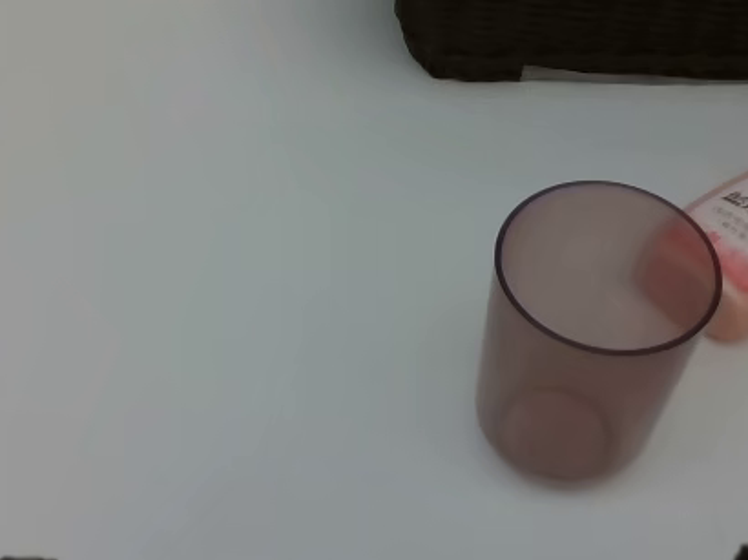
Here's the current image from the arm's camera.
**Question:** Which is further into the scene, the mauve cup or the dark brown basket?
**Answer:** The dark brown basket lies farther out.

**Question:** Is the mauve cup more than 1 inch wide, edge to edge?
**Answer:** Yes.

